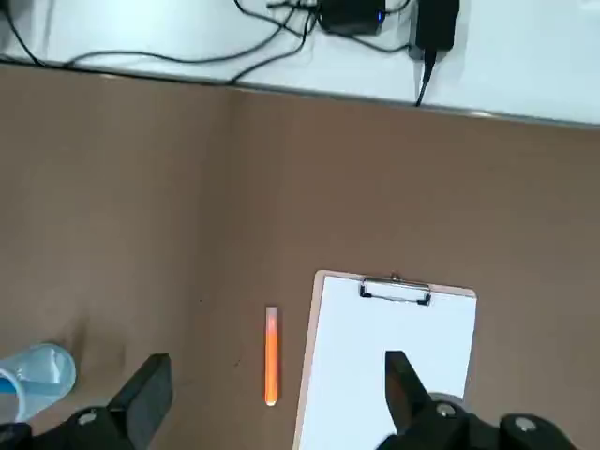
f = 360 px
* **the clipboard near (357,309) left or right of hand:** right
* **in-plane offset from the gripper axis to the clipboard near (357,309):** right: 8.5 centimeters, then down: 10.0 centimeters
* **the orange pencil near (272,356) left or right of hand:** left
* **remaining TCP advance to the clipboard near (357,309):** 33.6 centimeters
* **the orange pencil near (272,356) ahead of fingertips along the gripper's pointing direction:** 32.5 centimeters
